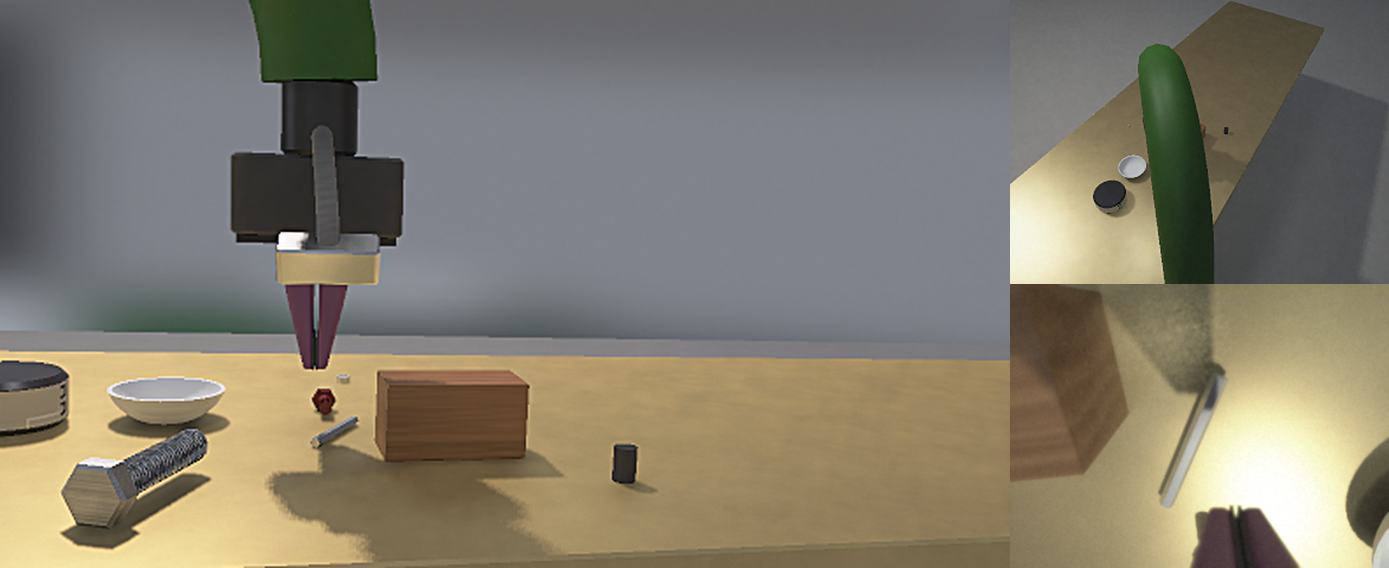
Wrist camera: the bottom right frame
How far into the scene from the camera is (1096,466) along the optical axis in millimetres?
132

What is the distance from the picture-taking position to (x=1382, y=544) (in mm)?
119

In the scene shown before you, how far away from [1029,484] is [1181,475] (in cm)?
7.6

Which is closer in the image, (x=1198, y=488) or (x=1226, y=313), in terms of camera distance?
(x=1226, y=313)

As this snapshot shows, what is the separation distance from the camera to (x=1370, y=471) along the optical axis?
0.425 feet

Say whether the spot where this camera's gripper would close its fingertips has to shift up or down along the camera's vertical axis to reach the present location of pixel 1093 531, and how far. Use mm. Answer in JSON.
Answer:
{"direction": "down", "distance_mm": 25}

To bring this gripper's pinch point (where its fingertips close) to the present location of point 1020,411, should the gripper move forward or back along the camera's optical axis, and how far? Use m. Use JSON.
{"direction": "back", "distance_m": 0.017}

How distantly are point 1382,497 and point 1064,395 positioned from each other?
144 mm

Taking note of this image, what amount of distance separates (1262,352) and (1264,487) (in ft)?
0.209

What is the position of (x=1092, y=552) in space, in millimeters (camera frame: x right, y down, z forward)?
(-58, 69, 153)

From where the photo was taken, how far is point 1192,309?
0.344 feet

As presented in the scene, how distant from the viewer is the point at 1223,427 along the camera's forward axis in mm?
123

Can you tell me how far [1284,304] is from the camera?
103mm

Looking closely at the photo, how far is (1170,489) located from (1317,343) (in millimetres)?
87

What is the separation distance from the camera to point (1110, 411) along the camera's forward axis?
10.1 centimetres

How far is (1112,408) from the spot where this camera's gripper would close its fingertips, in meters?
0.059

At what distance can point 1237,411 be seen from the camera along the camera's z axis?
0.120 metres

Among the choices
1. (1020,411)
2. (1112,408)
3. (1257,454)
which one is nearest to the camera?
(1020,411)

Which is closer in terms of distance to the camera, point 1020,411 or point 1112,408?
point 1020,411

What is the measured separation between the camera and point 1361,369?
11.2cm

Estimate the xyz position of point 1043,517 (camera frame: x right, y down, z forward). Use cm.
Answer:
(-8.0, 4.7, 14.4)

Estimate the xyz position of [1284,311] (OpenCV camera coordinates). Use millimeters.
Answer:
(32, -43, 104)

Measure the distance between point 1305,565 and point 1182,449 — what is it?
9.7 cm

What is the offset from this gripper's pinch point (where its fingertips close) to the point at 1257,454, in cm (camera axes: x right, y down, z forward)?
(1.6, -1.7, 4.2)

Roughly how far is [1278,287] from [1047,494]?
13.9 centimetres

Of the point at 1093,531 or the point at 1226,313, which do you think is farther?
the point at 1093,531

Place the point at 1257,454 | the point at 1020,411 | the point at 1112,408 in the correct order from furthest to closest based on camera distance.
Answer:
the point at 1257,454 > the point at 1112,408 > the point at 1020,411
